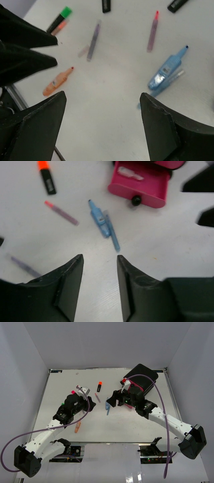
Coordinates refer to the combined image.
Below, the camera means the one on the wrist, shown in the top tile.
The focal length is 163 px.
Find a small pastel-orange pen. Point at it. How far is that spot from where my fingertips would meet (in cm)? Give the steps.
Where the fingertips would meet: pixel (102, 96), depth ≈ 14.9 cm
Small pastel-orange pen: pixel (57, 82), depth ≈ 45.6 cm
Forward = object depth - fingertip depth = 45.6 - 14.9 = 30.7 cm
Right of the fingertips ≈ -13.9 cm
Down from the fingertips ≈ -0.5 cm
Total distance = √(forward² + right² + down²) = √(30.7² + (-13.9)² + (-0.5)²) = 33.7 cm
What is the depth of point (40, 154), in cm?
9.6
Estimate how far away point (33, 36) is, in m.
0.230
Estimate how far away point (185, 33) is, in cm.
35.1
